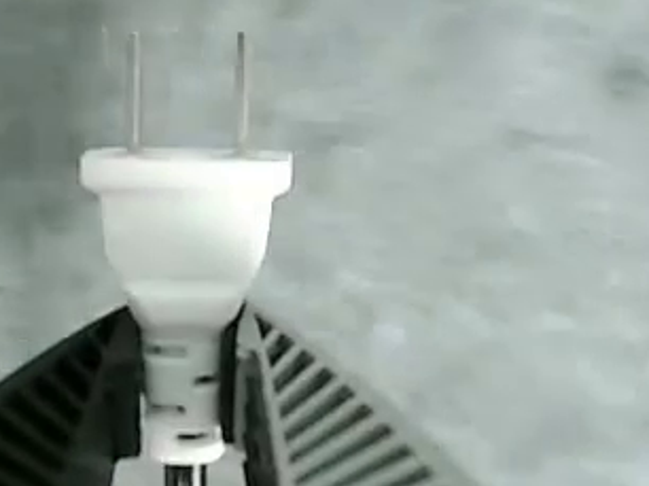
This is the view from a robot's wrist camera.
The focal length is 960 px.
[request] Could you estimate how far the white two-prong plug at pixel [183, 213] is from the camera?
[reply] The depth is 0.112 m.
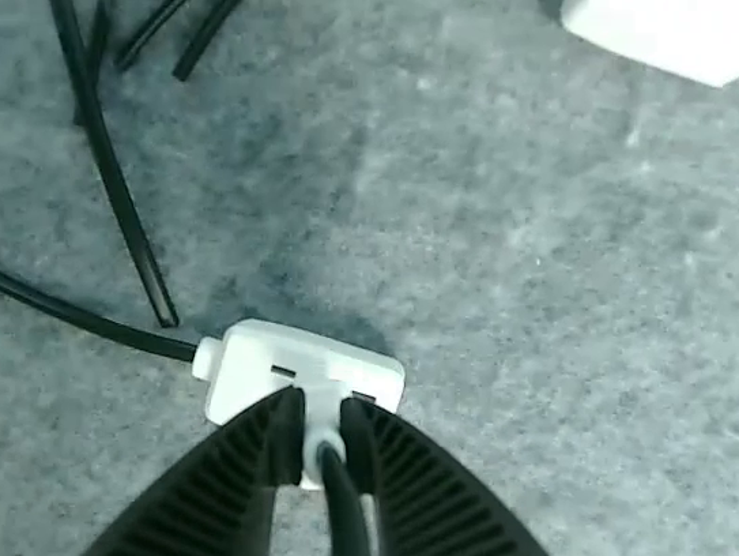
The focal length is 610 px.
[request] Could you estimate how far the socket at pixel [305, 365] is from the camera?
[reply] The depth is 0.152 m.
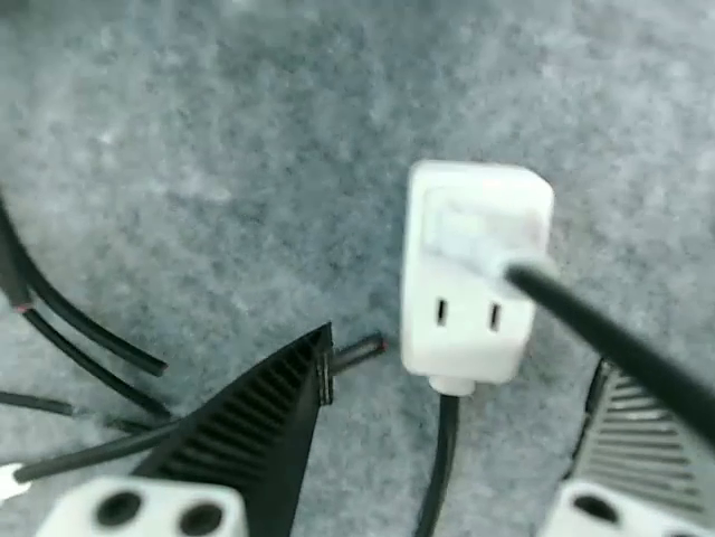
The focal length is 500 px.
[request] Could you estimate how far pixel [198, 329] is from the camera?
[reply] The depth is 0.146 m.
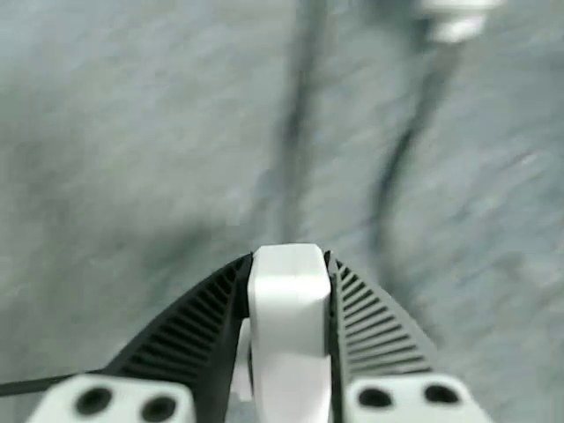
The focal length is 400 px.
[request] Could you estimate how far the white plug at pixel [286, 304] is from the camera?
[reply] The depth is 0.107 m.
